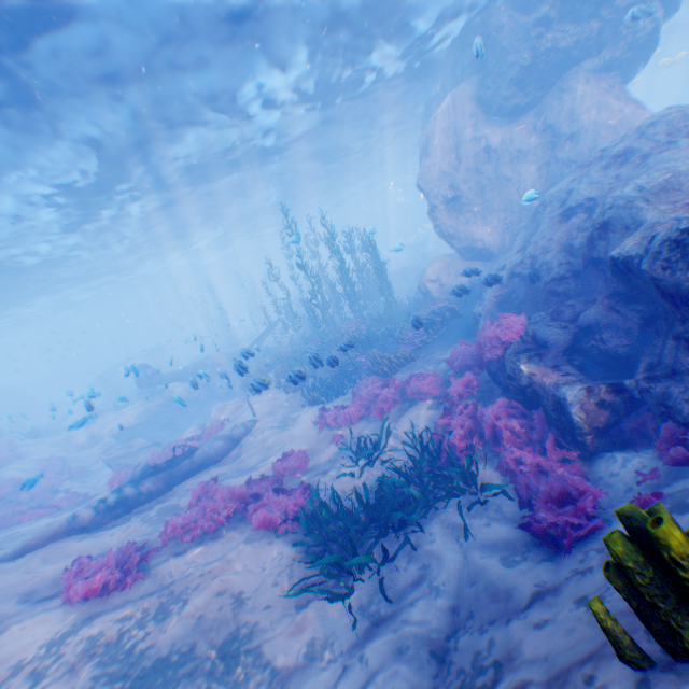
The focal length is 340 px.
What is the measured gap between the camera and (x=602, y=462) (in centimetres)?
579

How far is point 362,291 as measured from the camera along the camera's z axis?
864 inches

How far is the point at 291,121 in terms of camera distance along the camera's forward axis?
18.4 m

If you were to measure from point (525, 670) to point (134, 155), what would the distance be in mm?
20489

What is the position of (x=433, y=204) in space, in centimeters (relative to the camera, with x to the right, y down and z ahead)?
(435, -688, 1686)

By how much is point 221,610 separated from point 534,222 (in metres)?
14.6

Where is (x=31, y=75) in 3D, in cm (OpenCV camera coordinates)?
(-877, -753, 966)

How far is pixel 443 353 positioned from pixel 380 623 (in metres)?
8.55

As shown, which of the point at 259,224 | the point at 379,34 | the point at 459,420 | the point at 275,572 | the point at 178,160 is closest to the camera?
the point at 275,572

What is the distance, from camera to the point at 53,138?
494 inches

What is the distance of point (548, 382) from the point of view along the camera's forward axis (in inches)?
256

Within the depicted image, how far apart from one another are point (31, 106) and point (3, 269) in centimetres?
1895

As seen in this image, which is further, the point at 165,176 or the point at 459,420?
the point at 165,176

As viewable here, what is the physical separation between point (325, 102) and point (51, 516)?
2098cm

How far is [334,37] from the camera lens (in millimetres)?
13000

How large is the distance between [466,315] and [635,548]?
12.9m

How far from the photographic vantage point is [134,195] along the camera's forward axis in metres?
19.9

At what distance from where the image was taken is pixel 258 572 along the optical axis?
6.50 meters

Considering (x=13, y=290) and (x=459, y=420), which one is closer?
(x=459, y=420)

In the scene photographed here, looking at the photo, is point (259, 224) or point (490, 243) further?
point (259, 224)

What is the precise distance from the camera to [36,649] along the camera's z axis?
5477mm

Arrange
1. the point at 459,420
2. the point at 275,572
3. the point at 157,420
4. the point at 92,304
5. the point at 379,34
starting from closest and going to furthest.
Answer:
the point at 275,572, the point at 459,420, the point at 379,34, the point at 157,420, the point at 92,304

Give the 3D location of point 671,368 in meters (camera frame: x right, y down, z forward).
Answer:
(4.85, 0.36, 5.11)
